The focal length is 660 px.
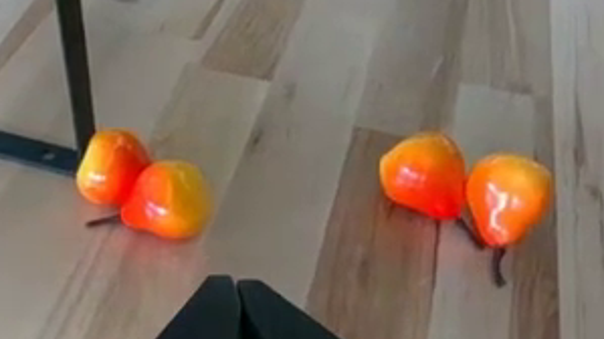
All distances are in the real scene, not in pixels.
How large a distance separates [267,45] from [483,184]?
14.1cm

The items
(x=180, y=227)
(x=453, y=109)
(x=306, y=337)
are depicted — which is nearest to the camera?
(x=306, y=337)

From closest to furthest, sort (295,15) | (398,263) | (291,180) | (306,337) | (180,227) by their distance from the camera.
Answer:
(306,337) < (180,227) < (398,263) < (291,180) < (295,15)

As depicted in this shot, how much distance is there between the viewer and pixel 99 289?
23.5 cm

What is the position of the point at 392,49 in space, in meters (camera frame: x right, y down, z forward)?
(0.045, -0.063, 0.363)

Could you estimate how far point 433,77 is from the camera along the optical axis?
350mm

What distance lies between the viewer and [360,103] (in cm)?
32.8

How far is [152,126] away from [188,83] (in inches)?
1.40

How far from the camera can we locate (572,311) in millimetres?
258

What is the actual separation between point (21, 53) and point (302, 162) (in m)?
0.16

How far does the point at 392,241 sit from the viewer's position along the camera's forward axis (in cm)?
27.1

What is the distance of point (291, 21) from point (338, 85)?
0.06 meters

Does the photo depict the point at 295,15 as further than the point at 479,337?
Yes

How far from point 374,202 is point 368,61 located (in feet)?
0.32

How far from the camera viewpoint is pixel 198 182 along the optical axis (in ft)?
0.82

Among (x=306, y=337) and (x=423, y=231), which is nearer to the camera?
(x=306, y=337)

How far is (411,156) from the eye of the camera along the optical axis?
0.887 ft

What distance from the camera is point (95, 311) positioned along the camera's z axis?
0.23 metres

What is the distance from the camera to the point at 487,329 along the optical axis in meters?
0.25

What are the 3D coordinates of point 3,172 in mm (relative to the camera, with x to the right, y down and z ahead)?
(-130, 1, 268)

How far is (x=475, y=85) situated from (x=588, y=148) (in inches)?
2.30

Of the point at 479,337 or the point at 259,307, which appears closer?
the point at 259,307

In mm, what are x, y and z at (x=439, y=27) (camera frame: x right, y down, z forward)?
(72, -77, 381)
